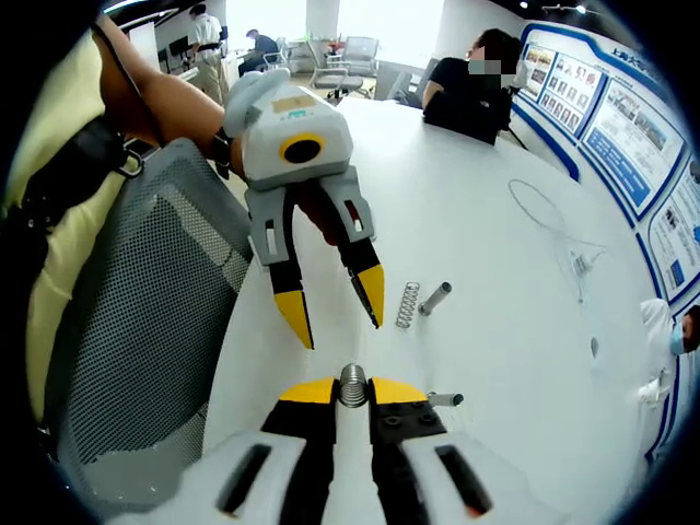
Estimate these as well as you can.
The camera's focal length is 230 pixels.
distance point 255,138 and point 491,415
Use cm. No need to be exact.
33 cm
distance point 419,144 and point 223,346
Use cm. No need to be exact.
51 cm
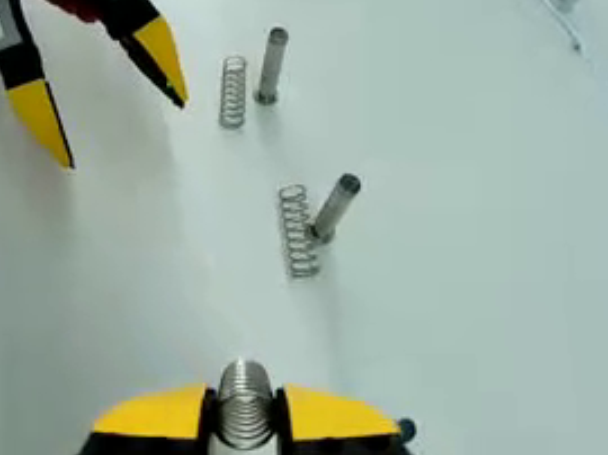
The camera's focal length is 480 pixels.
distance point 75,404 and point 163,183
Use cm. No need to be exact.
13 cm
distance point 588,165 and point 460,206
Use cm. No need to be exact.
15 cm
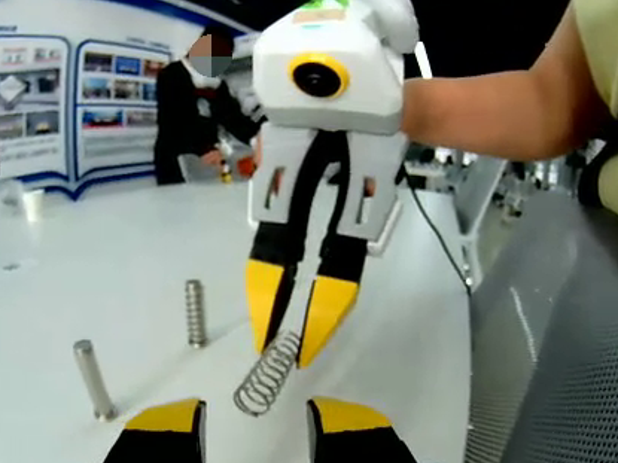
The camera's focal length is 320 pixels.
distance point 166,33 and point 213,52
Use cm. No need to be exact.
140 cm
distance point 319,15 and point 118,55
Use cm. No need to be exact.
264 cm
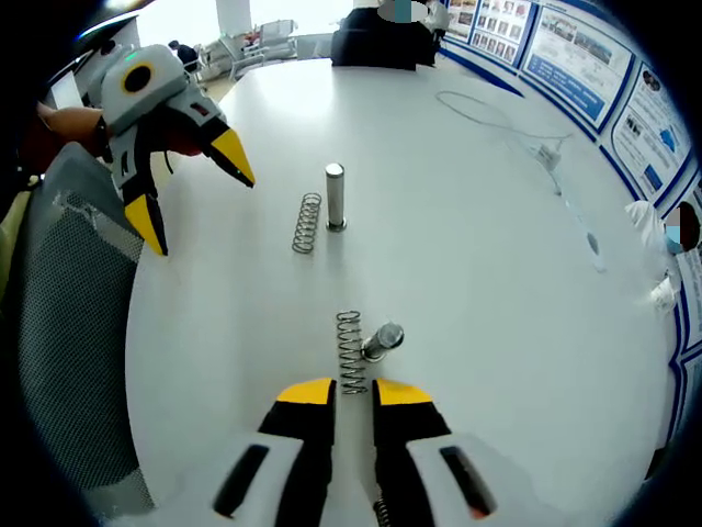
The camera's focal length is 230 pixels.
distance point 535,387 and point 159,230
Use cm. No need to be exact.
31 cm
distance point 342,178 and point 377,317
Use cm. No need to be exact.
9 cm
